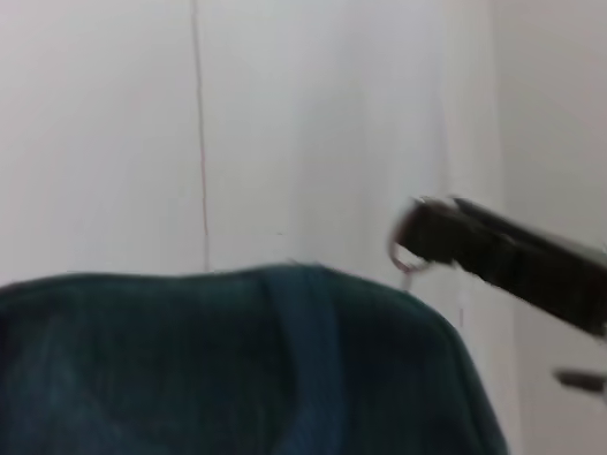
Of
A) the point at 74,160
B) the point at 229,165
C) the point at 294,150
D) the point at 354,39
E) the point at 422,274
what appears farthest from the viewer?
the point at 422,274

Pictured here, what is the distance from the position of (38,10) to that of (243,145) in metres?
0.264

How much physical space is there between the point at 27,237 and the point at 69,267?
0.044 meters

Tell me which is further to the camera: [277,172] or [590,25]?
[590,25]

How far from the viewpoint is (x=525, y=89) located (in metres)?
1.554

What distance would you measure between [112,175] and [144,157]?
4.3cm

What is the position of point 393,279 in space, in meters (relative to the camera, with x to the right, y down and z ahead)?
(0.132, 0.076, 1.037)

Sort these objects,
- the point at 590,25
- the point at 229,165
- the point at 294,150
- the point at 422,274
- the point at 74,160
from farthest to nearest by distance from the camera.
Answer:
the point at 590,25 → the point at 422,274 → the point at 294,150 → the point at 229,165 → the point at 74,160

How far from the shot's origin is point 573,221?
4.912ft

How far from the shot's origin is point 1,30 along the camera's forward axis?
50.6 cm

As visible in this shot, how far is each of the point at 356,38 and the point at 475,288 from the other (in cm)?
57.7

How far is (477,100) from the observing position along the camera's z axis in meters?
1.447

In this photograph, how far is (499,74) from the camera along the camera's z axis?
1584mm

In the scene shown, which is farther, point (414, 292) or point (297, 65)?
point (414, 292)

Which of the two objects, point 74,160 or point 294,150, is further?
point 294,150

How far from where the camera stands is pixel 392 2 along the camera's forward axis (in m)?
1.107

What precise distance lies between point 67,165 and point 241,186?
0.736ft

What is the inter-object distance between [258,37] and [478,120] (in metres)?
0.774

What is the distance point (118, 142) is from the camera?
1.947 ft

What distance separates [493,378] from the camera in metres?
1.401

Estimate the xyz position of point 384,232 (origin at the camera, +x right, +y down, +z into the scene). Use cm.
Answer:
(11.7, 0.7, 102.0)

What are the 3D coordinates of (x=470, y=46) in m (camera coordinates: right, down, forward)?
(0.338, -0.367, 1.438)

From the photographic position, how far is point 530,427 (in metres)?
1.531
